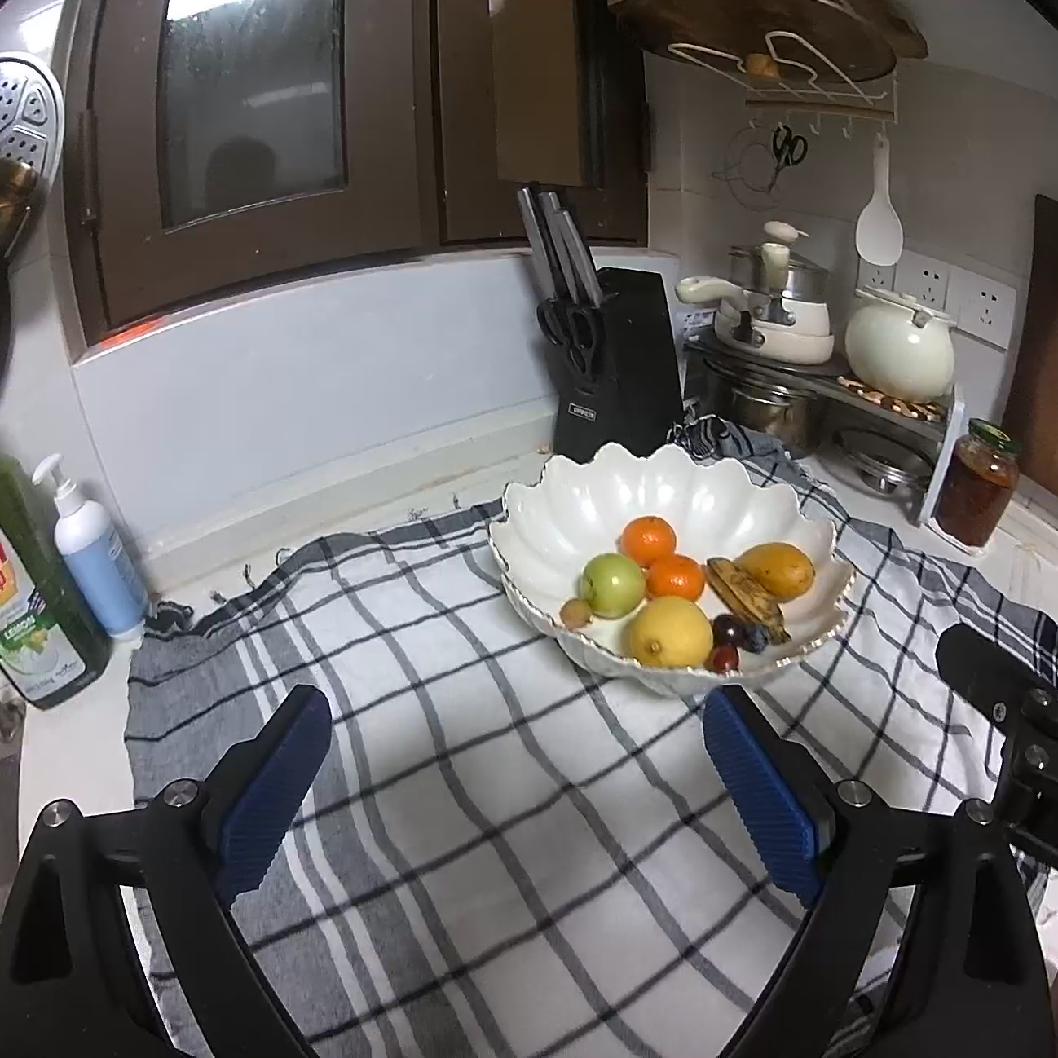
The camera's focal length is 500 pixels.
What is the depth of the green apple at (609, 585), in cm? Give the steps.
Real size ≈ 4.6 cm
Endpoints: (588, 604), (636, 564)
Apparent size = sqrt((636 - 588)^2 + (604 - 564)^2) = 62 px
Depth = focal length * real size / apparent size = 500 * 4.6 / 62 = 37.1 cm
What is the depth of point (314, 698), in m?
0.103
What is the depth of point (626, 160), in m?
0.570
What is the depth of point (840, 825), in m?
0.061
